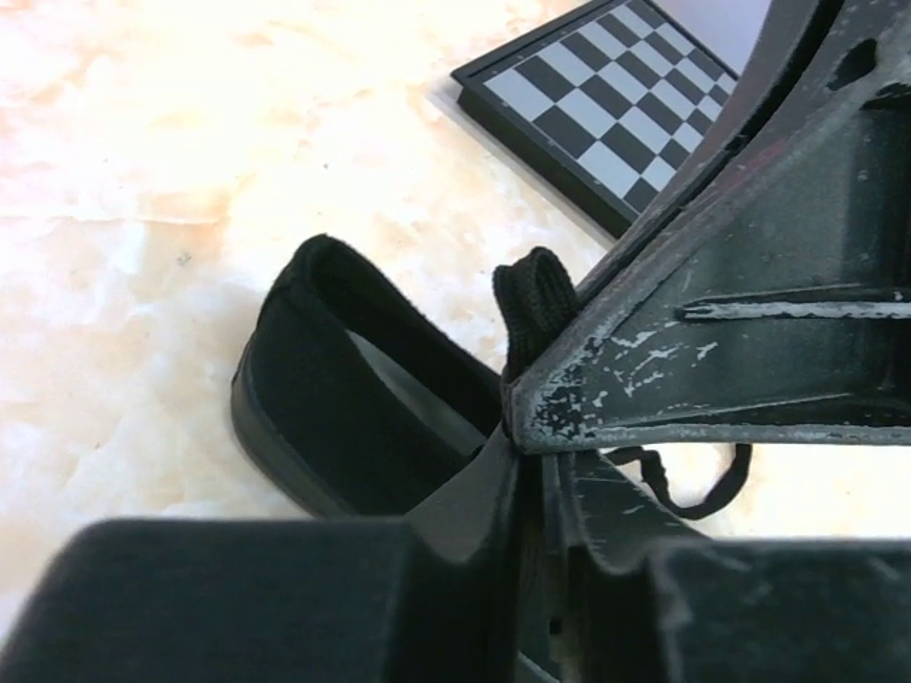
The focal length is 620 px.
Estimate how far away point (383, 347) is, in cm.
21.1
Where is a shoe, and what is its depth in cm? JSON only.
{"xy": [365, 404], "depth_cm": 18.6}
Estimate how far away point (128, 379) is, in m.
0.205
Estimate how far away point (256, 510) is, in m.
0.204
